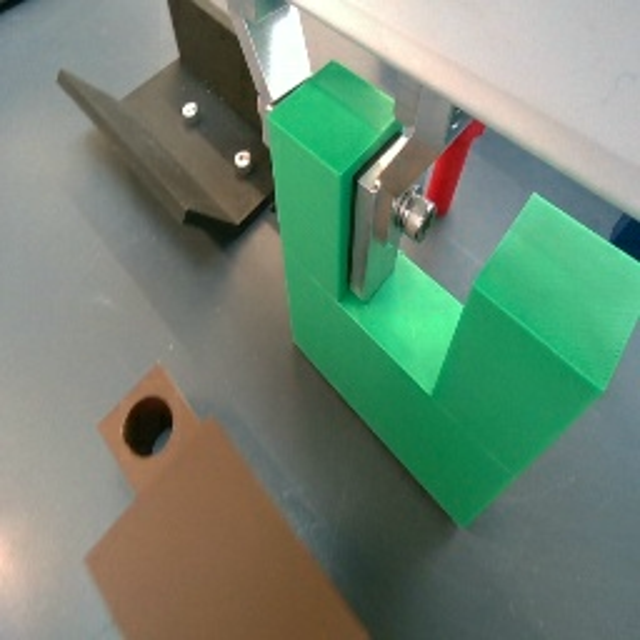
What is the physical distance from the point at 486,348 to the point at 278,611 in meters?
0.068

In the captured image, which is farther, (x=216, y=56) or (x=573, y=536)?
(x=216, y=56)

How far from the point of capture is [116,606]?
0.068m

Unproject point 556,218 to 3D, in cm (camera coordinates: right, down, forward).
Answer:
(6.2, -1.9, 9.9)

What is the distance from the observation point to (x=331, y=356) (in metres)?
0.175

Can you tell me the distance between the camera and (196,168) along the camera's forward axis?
239mm

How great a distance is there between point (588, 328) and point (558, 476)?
0.115 meters

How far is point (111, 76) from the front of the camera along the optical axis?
0.284 meters

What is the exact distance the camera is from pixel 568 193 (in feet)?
0.794

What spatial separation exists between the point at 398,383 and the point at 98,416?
142 millimetres

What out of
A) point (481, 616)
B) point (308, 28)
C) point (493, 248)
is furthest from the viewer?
point (308, 28)

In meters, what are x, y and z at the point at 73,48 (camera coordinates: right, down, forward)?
(-0.183, -0.156, 0.296)

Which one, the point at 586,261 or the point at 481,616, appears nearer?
the point at 586,261

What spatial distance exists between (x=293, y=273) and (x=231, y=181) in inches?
3.87

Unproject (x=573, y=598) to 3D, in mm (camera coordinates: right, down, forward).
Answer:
(106, 85, 157)

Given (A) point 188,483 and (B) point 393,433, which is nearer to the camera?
(A) point 188,483

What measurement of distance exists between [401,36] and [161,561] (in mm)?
87

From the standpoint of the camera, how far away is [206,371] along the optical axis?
19.5 cm

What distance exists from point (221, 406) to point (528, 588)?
14.6 centimetres

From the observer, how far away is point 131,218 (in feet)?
0.762

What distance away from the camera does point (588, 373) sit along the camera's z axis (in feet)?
0.272

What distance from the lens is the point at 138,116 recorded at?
25.7 centimetres

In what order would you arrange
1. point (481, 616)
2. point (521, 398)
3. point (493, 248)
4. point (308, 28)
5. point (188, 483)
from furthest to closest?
1. point (308, 28)
2. point (493, 248)
3. point (481, 616)
4. point (521, 398)
5. point (188, 483)
